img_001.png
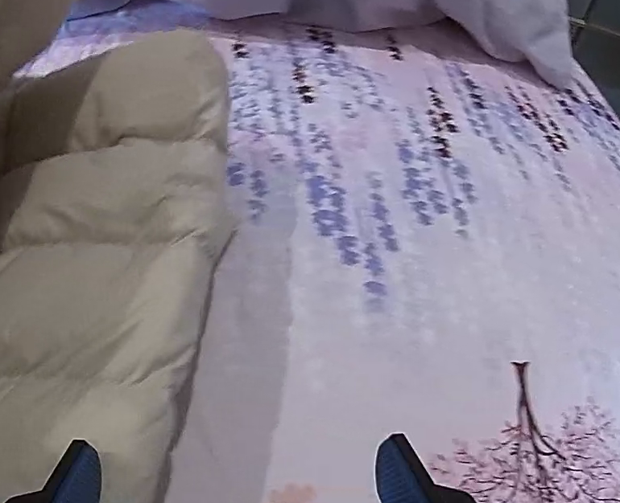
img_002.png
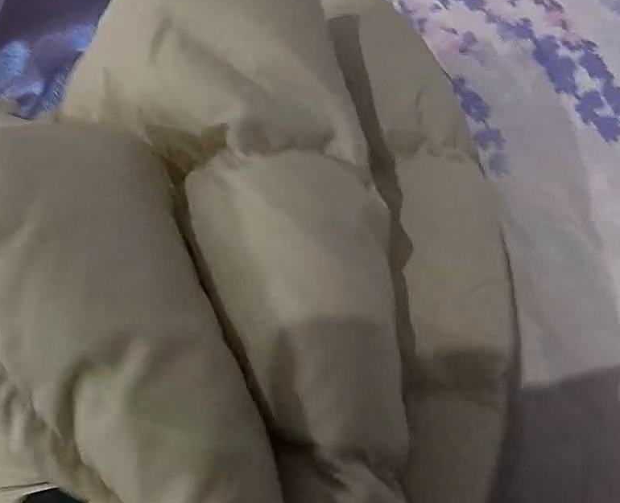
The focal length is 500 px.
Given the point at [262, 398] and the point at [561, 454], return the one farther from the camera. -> the point at [561, 454]
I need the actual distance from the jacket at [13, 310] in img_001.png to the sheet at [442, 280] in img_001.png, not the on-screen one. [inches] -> approx. 7.5 inches
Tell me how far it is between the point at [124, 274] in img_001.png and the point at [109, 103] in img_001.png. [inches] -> approx. 2.5 inches
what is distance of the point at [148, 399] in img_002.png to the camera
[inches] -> approx. 2.5 inches
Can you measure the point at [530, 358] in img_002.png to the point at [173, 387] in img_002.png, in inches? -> approx. 3.6 inches
